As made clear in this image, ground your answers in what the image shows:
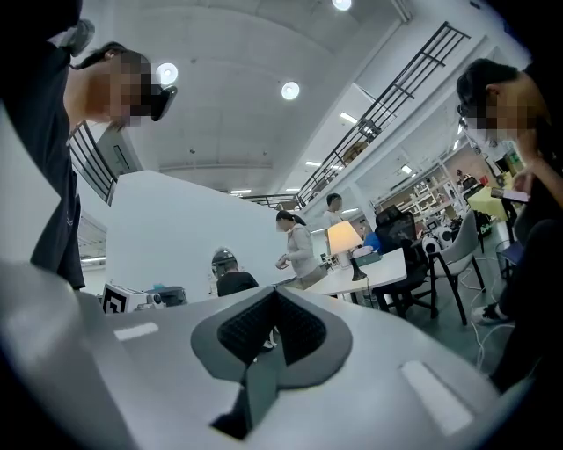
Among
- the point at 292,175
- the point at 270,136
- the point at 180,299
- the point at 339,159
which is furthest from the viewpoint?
the point at 292,175

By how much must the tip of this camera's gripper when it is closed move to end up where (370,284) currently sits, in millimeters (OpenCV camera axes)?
(451, 240, 427)

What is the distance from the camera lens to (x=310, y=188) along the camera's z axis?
518.3 cm

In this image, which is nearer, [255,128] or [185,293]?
[185,293]

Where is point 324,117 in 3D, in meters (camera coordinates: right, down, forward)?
(1.580, -3.678, 3.753)

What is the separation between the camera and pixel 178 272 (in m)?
1.687

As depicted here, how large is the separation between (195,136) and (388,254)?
5.669 meters

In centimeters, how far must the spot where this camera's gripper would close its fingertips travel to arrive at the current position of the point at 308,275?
142.3

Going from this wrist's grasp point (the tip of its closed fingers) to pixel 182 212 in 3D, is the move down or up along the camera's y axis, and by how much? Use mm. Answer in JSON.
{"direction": "up", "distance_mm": 257}

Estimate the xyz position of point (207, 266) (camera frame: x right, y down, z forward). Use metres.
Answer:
(-1.182, 0.719, 2.003)

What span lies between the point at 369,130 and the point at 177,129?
580.7cm

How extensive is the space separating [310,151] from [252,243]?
442.7 centimetres

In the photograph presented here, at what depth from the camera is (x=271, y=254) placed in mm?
2837

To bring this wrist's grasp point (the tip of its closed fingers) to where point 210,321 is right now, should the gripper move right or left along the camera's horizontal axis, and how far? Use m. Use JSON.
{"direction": "left", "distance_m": 0.028}

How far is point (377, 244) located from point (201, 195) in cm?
308.4

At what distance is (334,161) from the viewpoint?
397.5cm

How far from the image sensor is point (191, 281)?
1.753 m

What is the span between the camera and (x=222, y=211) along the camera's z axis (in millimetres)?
2593

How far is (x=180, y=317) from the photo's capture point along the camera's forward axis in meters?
0.051

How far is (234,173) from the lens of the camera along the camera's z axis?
569.0cm

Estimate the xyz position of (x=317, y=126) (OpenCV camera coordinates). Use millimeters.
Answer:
(1412, -3564, 4130)

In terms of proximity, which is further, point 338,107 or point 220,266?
point 338,107

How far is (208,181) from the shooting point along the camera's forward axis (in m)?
5.709

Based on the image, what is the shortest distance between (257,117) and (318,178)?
3042mm

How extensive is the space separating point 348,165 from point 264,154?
3.526 metres

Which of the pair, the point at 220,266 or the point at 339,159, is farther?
the point at 339,159

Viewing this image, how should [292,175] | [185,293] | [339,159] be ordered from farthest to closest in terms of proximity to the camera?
[292,175]
[339,159]
[185,293]
